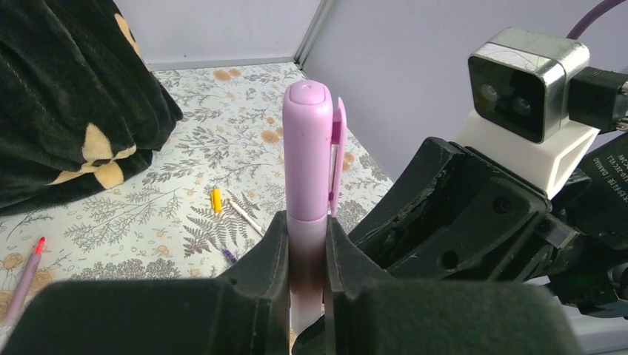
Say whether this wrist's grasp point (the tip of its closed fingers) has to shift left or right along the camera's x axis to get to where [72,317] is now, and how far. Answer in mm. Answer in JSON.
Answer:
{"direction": "left", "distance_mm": 23}

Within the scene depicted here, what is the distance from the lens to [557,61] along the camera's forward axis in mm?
126

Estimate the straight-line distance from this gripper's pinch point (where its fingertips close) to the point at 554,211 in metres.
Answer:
0.150

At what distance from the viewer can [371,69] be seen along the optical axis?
0.836m

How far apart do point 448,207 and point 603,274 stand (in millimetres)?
135

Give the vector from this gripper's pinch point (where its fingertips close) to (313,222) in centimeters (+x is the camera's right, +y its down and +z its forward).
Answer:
(0.2, -0.5, -4.3)

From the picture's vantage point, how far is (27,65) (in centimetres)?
32.3

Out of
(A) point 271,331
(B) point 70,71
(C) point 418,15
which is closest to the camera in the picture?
(A) point 271,331

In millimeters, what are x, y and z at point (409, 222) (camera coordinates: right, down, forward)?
(50, 22, 171)

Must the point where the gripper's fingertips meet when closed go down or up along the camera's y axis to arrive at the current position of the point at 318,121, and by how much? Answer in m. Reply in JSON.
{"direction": "up", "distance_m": 0.034}

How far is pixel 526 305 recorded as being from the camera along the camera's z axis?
1.32 inches

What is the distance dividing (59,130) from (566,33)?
784 millimetres

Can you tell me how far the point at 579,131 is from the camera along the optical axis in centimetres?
14.0

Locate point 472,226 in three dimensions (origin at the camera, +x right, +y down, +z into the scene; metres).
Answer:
(0.069, 0.020, 0.140)

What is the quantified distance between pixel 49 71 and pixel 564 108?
1.465ft

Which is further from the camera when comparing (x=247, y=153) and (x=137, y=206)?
(x=247, y=153)

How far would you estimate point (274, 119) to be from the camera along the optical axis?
2.441 ft

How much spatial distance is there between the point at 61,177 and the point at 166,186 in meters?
0.147

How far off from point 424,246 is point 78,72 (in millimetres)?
410

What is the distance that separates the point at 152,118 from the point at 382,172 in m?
0.539

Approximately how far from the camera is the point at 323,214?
107 mm

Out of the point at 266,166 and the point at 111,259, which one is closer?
the point at 111,259

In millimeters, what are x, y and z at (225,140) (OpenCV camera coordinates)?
(-182, -82, 642)

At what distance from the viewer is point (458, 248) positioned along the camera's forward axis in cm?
13.9

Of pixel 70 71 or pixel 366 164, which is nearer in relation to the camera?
pixel 70 71

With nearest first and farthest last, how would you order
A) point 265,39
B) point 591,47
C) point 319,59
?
point 591,47 → point 265,39 → point 319,59

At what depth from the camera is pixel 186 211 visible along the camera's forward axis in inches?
20.38
